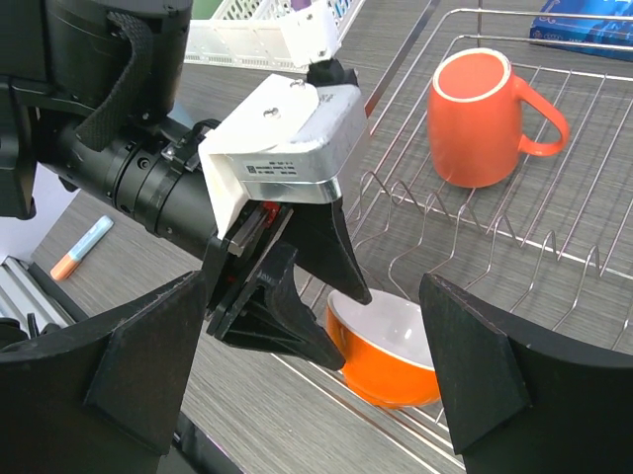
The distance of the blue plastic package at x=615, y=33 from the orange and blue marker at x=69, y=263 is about 74 cm.
